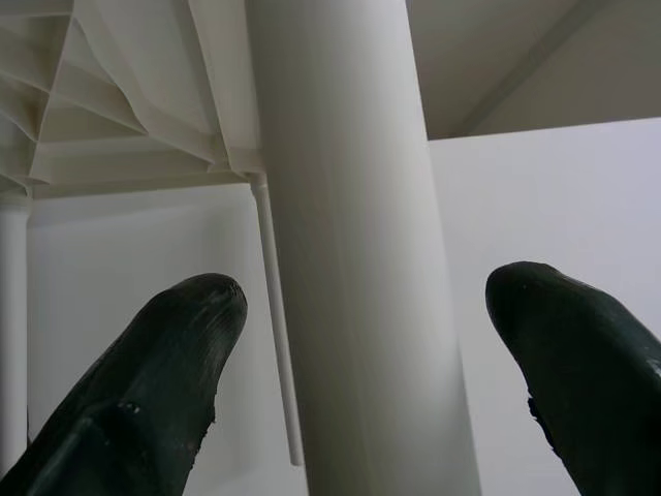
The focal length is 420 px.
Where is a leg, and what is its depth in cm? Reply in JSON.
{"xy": [352, 257], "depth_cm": 7.7}
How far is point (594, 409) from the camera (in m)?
0.065
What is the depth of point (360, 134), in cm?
7.8
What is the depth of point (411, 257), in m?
0.078
